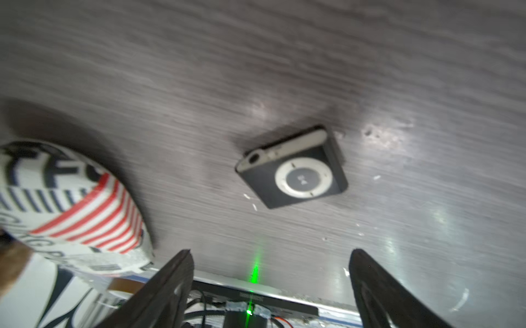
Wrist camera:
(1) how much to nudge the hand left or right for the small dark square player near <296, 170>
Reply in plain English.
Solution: The left-right offset of the small dark square player near <296, 170> with respect to the end effector is 11 mm to the right.
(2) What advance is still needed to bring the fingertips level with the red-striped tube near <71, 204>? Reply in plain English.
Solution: The gripper's remaining advance to be level with the red-striped tube near <71, 204> is 6 mm.
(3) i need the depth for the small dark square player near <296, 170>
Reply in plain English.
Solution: The picture puts the small dark square player near <296, 170> at a depth of 70 mm.
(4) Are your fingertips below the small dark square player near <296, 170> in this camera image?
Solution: Yes.
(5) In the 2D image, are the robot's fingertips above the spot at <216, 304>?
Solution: Yes.
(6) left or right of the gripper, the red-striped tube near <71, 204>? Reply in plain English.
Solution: Aligning the TCP with the red-striped tube near <71, 204> requires a shift to the left.
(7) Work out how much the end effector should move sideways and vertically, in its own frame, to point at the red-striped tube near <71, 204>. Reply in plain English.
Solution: To center the red-striped tube near <71, 204> on the tool axis, the gripper moves 94 mm to the left and 30 mm up.
